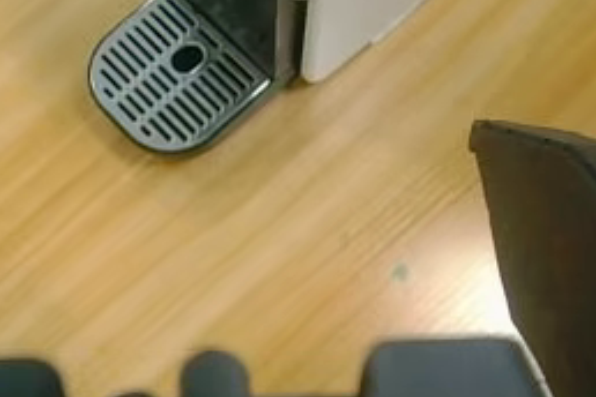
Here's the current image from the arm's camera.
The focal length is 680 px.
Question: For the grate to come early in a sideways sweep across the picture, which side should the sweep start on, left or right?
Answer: left

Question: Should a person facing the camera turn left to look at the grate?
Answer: no

